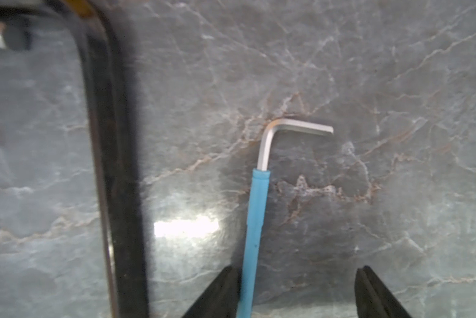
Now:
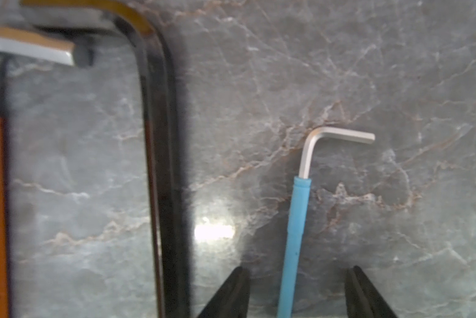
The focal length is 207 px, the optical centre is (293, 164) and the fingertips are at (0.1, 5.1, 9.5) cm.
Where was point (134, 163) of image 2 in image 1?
[82, 155]
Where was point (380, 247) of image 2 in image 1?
[341, 238]
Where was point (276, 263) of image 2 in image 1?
[237, 256]
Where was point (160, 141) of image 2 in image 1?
[106, 132]
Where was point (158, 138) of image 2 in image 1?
[104, 130]
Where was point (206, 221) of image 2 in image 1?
[164, 215]
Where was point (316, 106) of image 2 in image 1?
[275, 98]
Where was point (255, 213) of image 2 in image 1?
[214, 207]
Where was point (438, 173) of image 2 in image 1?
[395, 165]
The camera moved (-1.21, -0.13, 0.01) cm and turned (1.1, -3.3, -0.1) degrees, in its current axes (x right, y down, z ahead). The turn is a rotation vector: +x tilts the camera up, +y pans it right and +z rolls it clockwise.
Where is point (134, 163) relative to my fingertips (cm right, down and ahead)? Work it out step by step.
Same point in image 1: (82, 155)
Lens distortion: small
With the camera's turn undone = (82, 155) rotated by (-1.1, 3.3, 0.1) degrees = (105, 159)
Shift in x = 105 − 134 = -29 px
Pixels from centre = 105 − 293 = -188 px
Depth = (focal length × move right − pixels from centre × move ahead) / shift = (207 × (-1.21) − (-188) × 0.01) / (-29) = (-250.47 − (-1.88)) / (-29) = -248.59 / (-29) = 8.6 cm
Right of the camera = (x − centre x) × depth / focal length = (134 − 293) × 8.6 / 207 = -6.6 cm
Down from the camera = (y − centre y) × depth / focal length = (163 − 164) × 8.6 / 207 = 0.0 cm
From the fingertips = (right, down, depth) − fingertips = (-6.6, 0.0, 8.6) − (0.1, 5.1, 9.5) = (-6.7, -5.1, -0.9) cm
Between the fingers? no
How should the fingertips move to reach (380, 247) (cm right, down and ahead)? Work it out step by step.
Same point in image 1: (341, 238)
Lens distortion: small
With the camera's turn undone = (341, 238) rotated by (-1.1, 3.3, 0.1) degrees = (354, 244)
Shift in x = 354 − 380 = -26 px
Pixels from centre = 354 − 293 = 61 px
Depth = (focal length × move right − pixels from centre × move ahead) / shift = (207 × (-1.21) − 61 × 0.01) / (-26) = (-250.47 − 0.61) / (-26) = -251.08 / (-26) = 9.7 cm
Right of the camera ≈ 4.1 cm
Down from the camera ≈ 3.6 cm
From the fingertips = (right, down, depth) − fingertips = (4.1, 3.6, 9.7) − (0.1, 5.1, 9.5) = (4.0, -1.5, 0.2) cm
Between the fingers? maybe
